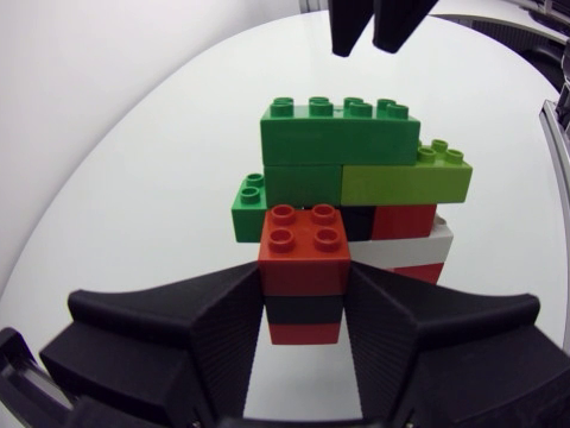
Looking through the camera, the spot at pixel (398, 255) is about 125 millimetres away.
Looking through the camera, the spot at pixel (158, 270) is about 289 millimetres away.
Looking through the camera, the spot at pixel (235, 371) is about 65 millimetres away.
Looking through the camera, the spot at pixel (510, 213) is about 225 millimetres away.
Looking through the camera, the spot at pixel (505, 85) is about 345 millimetres away.
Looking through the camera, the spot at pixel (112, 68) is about 488 millimetres away.
